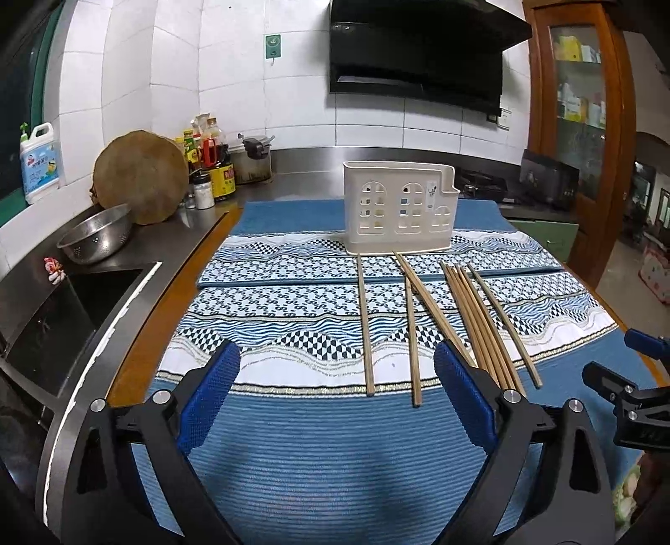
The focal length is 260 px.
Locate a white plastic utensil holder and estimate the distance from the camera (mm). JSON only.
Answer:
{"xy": [398, 210], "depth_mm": 383}

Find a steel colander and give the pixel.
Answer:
(96, 235)

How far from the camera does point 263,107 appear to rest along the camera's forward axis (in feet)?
3.22

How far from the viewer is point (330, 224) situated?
53.3 cm

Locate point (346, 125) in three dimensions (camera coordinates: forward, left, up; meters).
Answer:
(1.071, -0.039, 0.676)

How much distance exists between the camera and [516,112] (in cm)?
102.3

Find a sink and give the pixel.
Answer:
(63, 310)

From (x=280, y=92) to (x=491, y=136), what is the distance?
113.3 centimetres

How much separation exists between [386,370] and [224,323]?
0.647 ft

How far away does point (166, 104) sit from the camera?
0.65 m

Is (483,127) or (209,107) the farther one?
(483,127)

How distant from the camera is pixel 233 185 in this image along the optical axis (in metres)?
0.81

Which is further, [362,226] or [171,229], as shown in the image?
[171,229]

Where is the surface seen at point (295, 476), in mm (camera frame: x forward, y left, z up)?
(147, 32, -155)

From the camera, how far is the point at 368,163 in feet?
1.27

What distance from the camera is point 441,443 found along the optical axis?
16.6 cm

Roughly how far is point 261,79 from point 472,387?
51.02 inches

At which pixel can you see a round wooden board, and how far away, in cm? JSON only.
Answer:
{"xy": [140, 176], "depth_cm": 56.5}

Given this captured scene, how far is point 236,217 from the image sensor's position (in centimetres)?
61.9

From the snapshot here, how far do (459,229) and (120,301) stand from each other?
27.28 inches

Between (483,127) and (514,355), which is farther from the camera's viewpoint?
(483,127)
